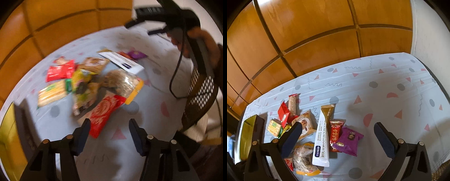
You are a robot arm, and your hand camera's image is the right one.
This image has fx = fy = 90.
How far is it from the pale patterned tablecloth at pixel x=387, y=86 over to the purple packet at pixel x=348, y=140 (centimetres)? 21.1 cm
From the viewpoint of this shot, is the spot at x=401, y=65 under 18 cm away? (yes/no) No
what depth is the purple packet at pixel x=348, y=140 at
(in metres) 0.160 m
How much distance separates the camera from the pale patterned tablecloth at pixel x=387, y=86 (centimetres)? 25.0 cm
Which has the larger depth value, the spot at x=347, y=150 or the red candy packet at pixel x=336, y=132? The red candy packet at pixel x=336, y=132
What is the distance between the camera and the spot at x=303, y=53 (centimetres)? 35.4 cm
